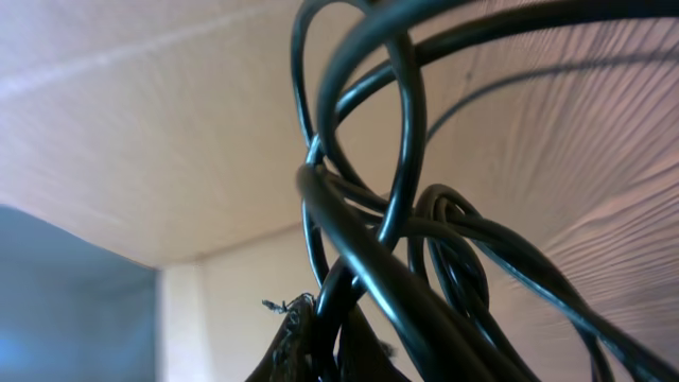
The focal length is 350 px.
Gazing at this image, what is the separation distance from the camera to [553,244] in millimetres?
389

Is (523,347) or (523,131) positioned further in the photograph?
(523,347)

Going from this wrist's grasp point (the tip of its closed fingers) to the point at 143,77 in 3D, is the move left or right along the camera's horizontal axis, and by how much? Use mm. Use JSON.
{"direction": "left", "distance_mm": 271}

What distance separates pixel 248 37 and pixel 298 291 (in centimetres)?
76.2

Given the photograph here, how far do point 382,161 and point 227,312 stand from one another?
2.081 feet

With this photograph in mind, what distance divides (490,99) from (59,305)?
375.1cm

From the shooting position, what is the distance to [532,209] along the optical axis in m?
0.402

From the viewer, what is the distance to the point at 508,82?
359 mm

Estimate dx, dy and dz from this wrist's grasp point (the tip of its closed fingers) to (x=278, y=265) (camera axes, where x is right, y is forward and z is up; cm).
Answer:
(-18.0, 97.4, -20.2)

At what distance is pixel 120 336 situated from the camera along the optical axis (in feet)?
9.905

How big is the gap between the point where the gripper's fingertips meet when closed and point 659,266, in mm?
309

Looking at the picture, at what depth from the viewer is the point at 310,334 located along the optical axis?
72mm

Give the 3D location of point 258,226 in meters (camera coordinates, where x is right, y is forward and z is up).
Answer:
(-0.221, 0.976, -0.105)

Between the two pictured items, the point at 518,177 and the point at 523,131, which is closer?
the point at 523,131

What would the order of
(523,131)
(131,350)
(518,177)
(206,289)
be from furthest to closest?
(131,350) → (206,289) → (518,177) → (523,131)

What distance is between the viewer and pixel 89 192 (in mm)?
638

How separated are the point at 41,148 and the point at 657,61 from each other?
0.725 metres

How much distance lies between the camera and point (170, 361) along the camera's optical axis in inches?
38.74

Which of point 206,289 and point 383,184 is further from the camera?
point 206,289

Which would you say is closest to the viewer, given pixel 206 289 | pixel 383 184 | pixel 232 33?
pixel 232 33

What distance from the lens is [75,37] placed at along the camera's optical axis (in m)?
0.409

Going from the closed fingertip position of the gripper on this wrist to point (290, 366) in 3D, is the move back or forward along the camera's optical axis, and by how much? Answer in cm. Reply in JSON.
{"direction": "back", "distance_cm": 3.5}

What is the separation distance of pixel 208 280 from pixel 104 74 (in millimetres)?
737

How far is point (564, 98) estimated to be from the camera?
296 millimetres

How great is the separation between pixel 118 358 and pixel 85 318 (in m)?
0.453

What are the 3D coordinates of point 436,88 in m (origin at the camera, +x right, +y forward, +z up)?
(0.153, 0.526, 0.154)

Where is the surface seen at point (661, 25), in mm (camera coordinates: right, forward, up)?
(196, 208, 99)
